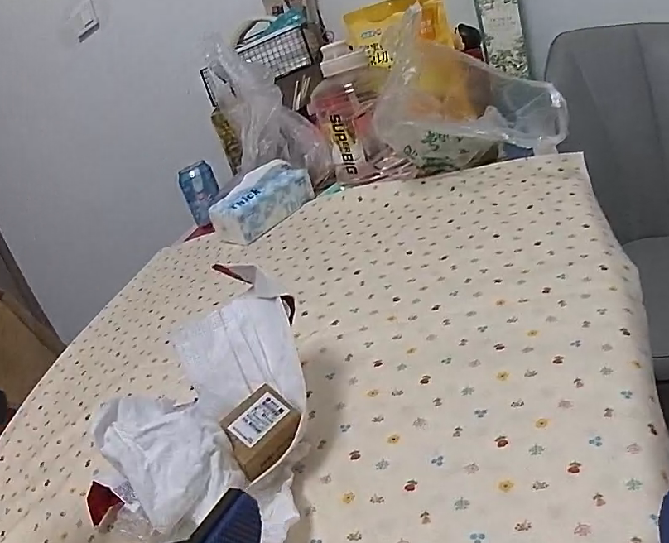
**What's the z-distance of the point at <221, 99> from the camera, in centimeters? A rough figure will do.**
91 centimeters.

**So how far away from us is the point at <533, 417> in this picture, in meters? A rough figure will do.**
0.27 meters.

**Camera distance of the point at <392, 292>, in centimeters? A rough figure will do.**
46 centimeters.

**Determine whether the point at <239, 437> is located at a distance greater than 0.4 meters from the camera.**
No.

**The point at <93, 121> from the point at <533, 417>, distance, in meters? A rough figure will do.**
1.50 meters.

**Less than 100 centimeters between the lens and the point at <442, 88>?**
Yes.

